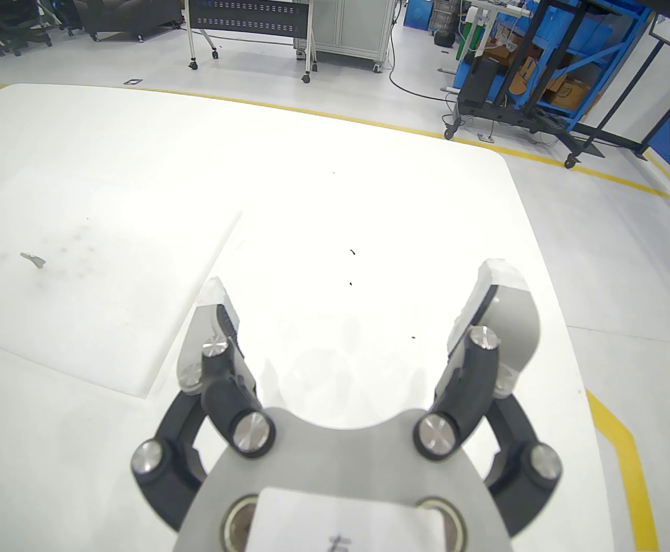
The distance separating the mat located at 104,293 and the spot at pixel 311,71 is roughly ten feet.
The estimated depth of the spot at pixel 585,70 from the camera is six feet.
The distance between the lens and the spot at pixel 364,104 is seven feet.
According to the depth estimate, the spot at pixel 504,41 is seven feet from the camera.
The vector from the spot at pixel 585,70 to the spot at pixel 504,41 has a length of two feet.
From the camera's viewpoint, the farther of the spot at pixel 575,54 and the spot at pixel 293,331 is the spot at pixel 575,54.
